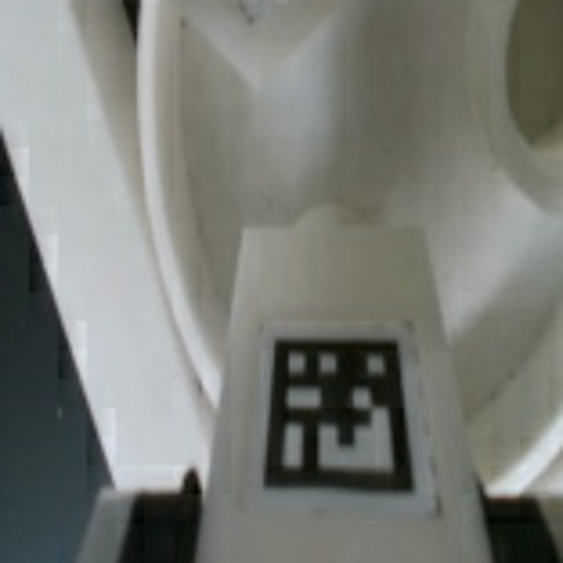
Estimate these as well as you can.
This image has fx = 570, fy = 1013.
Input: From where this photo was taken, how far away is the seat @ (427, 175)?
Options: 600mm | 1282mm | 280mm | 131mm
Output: 131mm
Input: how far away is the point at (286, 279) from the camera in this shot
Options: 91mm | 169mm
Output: 91mm
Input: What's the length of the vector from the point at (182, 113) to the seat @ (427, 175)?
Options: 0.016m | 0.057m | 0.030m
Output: 0.057m
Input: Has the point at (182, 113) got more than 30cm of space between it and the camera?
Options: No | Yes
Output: No
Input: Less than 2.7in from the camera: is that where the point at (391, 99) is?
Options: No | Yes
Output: No
